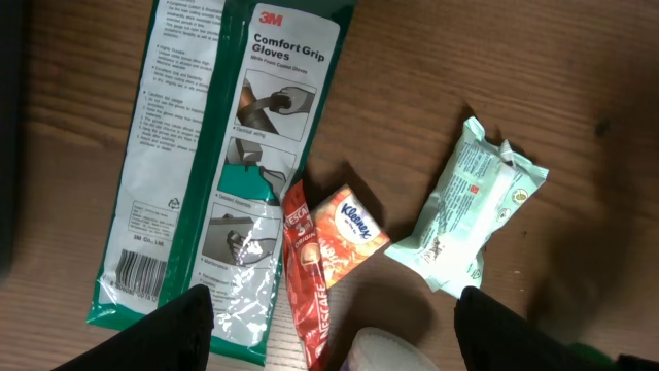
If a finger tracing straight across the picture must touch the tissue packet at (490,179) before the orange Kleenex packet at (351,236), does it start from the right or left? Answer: right
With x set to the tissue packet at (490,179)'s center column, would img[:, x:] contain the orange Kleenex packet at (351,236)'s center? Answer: no
